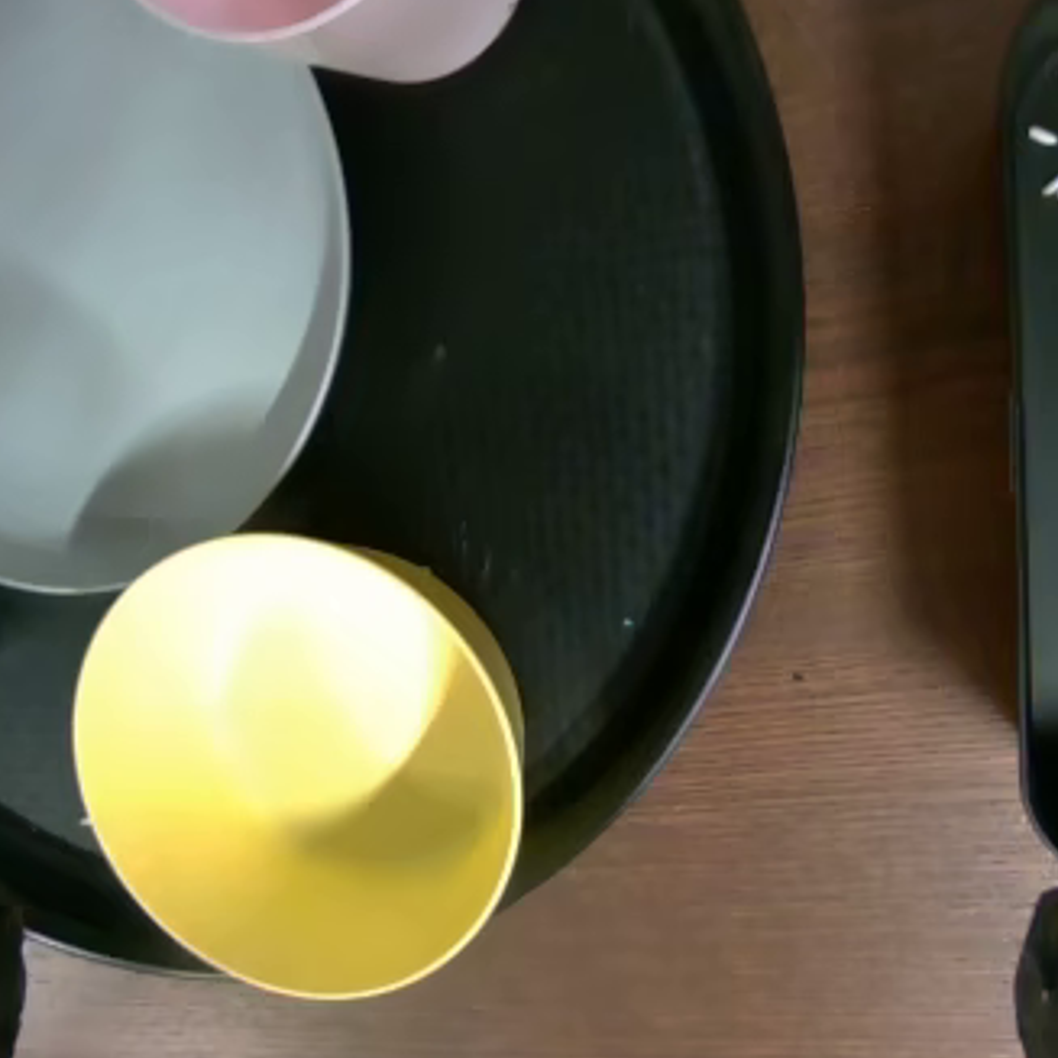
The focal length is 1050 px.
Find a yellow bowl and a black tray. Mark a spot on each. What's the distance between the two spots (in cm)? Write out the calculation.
Yellow bowl: pixel (299, 723), depth ~ 30.1 cm
Black tray: pixel (558, 431), depth ~ 27.1 cm
Gap in the image plane ~ 10.8 cm
Depth gap = 30.1 - 27.1 = 3.0 cm
Distance = sqrt(gap in the image plane**2 + depth gap**2) = sqrt(10.8**2 + 3.0**2) = 11.2 cm
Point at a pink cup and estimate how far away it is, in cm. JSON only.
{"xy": [399, 27], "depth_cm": 20.5}
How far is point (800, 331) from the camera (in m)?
0.240
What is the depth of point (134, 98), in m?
0.279
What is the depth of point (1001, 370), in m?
0.243
